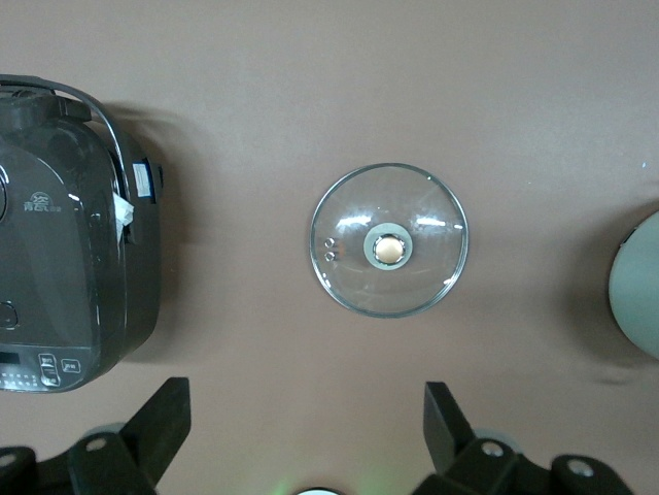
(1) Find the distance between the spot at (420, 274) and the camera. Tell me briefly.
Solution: In camera coordinates, the spot at (420, 274) has a depth of 61.9 centimeters.
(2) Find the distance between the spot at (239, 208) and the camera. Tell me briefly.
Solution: In camera coordinates, the spot at (239, 208) has a depth of 62.3 centimeters.
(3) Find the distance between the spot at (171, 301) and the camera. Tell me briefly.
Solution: In camera coordinates, the spot at (171, 301) has a depth of 65.7 centimeters.
